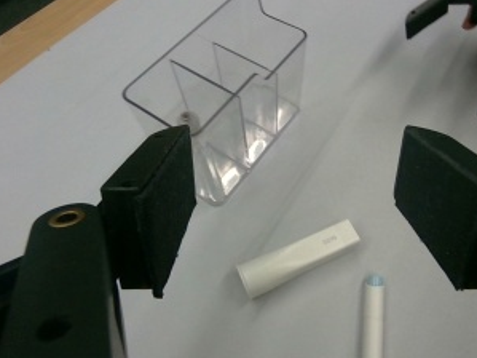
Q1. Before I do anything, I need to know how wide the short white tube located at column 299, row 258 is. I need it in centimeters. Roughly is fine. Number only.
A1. 2

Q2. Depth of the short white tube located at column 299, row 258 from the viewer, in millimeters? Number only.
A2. 242

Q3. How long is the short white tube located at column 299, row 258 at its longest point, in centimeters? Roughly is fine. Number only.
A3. 9

